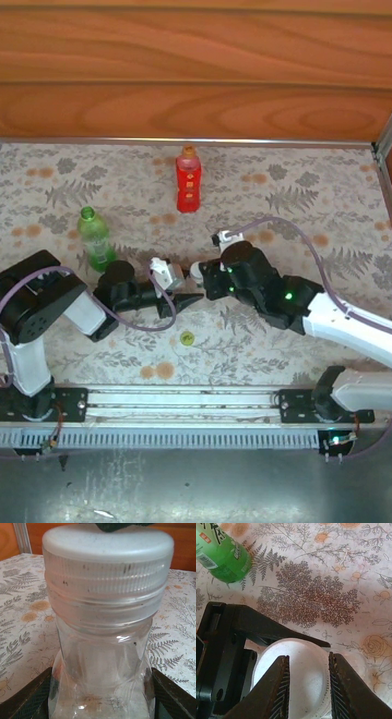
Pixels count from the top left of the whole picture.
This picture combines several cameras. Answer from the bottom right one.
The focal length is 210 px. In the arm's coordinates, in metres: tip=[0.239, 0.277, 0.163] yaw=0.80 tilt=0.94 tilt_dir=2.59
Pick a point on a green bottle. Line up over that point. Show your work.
Green bottle: at (198, 535)
Spot straight below the gripper: (310, 665)
Error right in the picture ≈ -0.160 m
Error up in the picture ≈ 0.167 m
Picture right, in the arm's axes = (cos(yaw), sin(yaw)) = (cos(0.80), sin(0.80)) = (0.697, 0.717)
Picture up, in the arm's axes = (-sin(yaw), cos(yaw)) = (-0.717, 0.697)
Move = error right * picture right + error up * picture up = -0.160 * (0.697, 0.717) + 0.167 * (-0.717, 0.697) = (-0.231, 0.002) m
Target = tip + move = (0.239, 0.277) + (-0.231, 0.002) = (0.008, 0.279) m
Length of the move = sqrt((-0.231)^2 + 0.002^2) = 0.231 m
Lined up already (within 0.02 m)? 0.231 >= 0.02, so no
